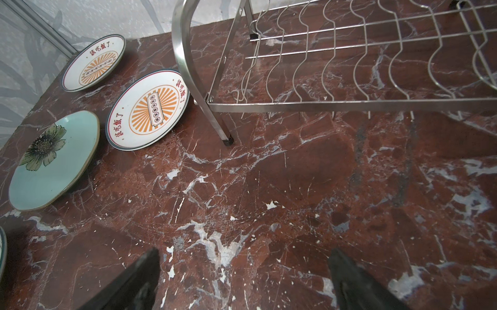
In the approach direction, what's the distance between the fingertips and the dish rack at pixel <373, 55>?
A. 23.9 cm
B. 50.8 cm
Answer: A. 23.9 cm
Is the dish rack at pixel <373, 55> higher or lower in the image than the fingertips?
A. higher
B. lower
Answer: A. higher
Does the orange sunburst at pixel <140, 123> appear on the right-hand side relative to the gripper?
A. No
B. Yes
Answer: A. No
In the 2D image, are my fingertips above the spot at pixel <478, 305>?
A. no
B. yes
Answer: B. yes
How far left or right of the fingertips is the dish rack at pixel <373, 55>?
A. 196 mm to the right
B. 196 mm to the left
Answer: A. 196 mm to the right
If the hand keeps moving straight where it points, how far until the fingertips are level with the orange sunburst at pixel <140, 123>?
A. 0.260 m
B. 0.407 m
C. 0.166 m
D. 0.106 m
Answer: A. 0.260 m
